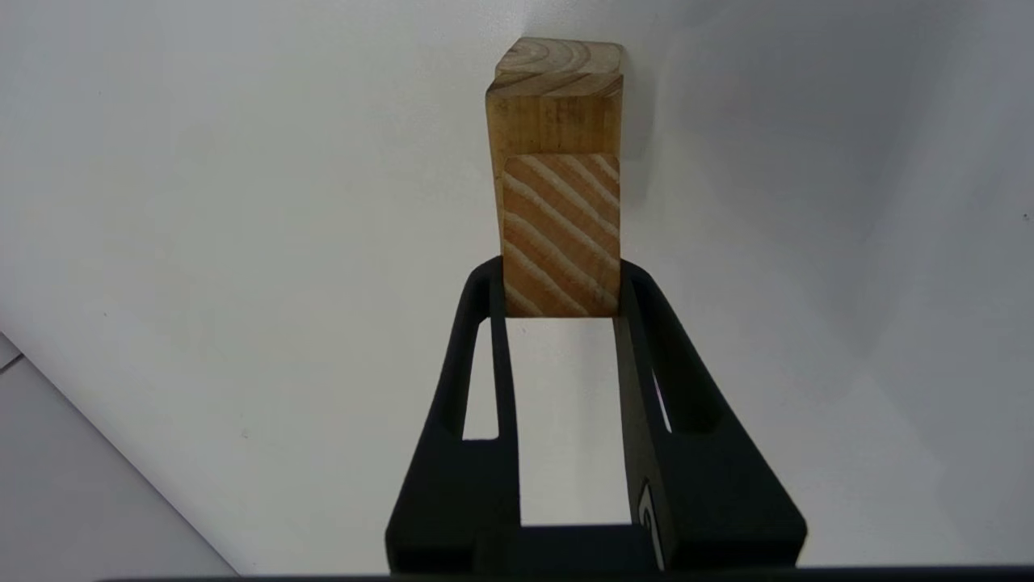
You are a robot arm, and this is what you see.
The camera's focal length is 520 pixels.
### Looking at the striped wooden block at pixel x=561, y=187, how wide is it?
2.3 centimetres

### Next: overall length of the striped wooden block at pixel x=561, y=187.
3.3 centimetres

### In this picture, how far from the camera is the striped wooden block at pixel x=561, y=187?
10.2 centimetres

